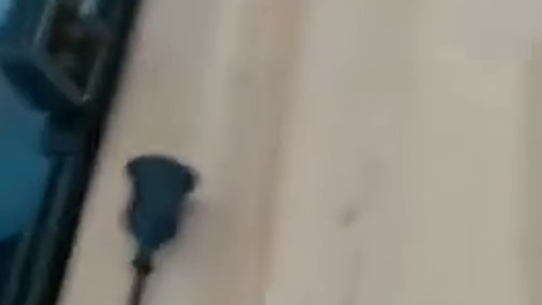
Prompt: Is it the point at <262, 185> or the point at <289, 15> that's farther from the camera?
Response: The point at <289, 15>.

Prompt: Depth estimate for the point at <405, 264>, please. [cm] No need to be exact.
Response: About 26 centimetres.

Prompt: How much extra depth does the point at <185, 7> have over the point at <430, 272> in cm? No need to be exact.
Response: About 11 centimetres.

